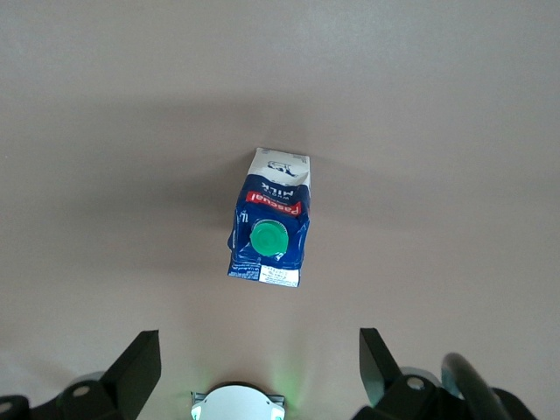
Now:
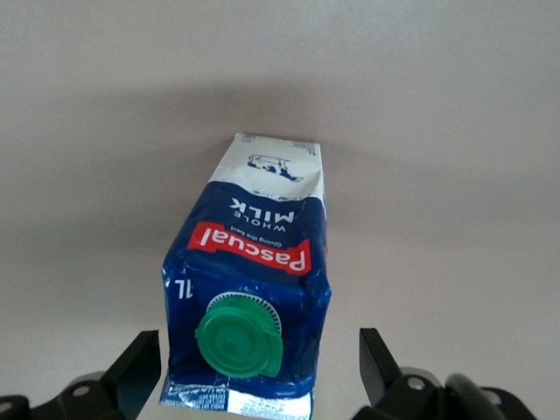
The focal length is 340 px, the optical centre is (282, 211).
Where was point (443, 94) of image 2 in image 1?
[385, 129]
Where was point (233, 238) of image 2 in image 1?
[265, 198]
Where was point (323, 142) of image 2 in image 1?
[311, 155]
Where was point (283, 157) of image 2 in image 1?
[287, 163]
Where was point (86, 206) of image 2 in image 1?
[153, 191]
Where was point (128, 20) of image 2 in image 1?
[196, 77]
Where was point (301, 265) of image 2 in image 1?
[296, 212]
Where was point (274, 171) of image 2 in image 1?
[282, 170]
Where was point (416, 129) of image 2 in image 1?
[369, 150]
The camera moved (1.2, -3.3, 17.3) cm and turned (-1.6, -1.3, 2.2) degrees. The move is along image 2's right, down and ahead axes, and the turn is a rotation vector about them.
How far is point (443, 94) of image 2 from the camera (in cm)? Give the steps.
Match in image 1: (385, 129)
Lens distortion: small
Corrected for the turn = (385, 129) rotated by (1.6, 1.3, -2.2) degrees = (391, 114)
Parallax in x = 391 - 443 = -52 px
Pixels from centre = 391 - 282 = 109 px
Depth = (focal length * move right - pixels from centre * move ahead) / parallax = (340 * 1.2 - 109 * 17.3) / (-52) = (408 - 1885.7) / (-52) = -1477.7 / (-52) = 28.4 cm
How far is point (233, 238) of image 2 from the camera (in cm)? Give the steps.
Match in image 1: (265, 198)
Lens distortion: small
Corrected for the turn = (265, 198) rotated by (1.6, 1.3, -2.2) degrees = (272, 189)
Parallax in y = 189 - 238 = -49 px
Pixels from centre = 189 - 211 = -22 px
Depth = (focal length * move down - pixels from centre * move ahead) / parallax = (340 * (-3.3) - (-22) * 17.3) / (-49) = (-1122 - (-380.6)) / (-49) = -741.4 / (-49) = 15.1 cm
